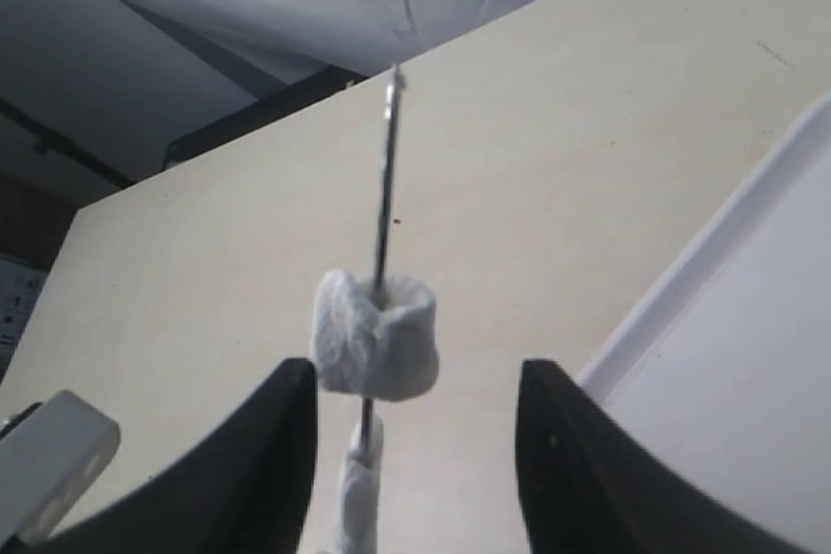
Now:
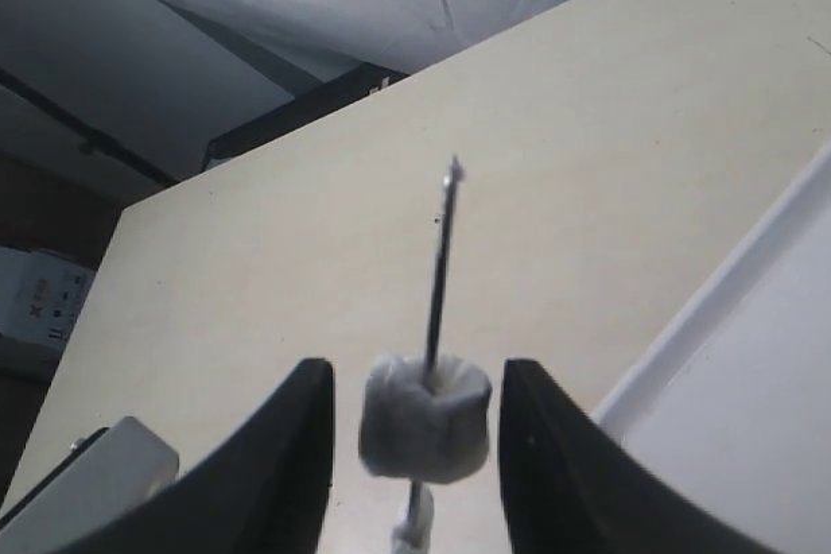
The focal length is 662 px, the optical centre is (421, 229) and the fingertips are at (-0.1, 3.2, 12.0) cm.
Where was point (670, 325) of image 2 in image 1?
[624, 322]
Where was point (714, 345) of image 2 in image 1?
[665, 343]
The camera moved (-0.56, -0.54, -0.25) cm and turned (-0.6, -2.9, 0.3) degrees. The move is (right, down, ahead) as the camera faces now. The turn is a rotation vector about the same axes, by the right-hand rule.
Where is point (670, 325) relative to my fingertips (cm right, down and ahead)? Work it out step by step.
Same point in image 1: (624, 322)
Lens distortion: small, but the point shifts too little to triangulate reliably
Depth by eye ≈ 34.7 cm
Right of the camera ≈ 12.9 cm
Down from the camera ≈ 5.0 cm
Offset = (right, down, depth) - fingertips = (12.9, 5.0, 34.7) - (-0.1, 3.2, 12.0) = (13.0, 1.8, 22.7) cm
Would the fingertips close on that exact spot? no
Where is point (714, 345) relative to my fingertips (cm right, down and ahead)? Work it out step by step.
Same point in image 1: (665, 343)
Lens distortion: small, but the point shifts too little to triangulate reliably
Depth by eye ≈ 33.5 cm
Right of the camera = (x - centre x) * depth / focal length = (714 - 421) * 33.5 / 662 = 14.8 cm
Down from the camera = (y - centre y) * depth / focal length = (345 - 229) * 33.5 / 662 = 5.9 cm
Offset = (right, down, depth) - fingertips = (14.8, 5.9, 33.5) - (-0.1, 3.2, 12.0) = (14.9, 2.7, 21.5) cm
Would the fingertips close on that exact spot? no
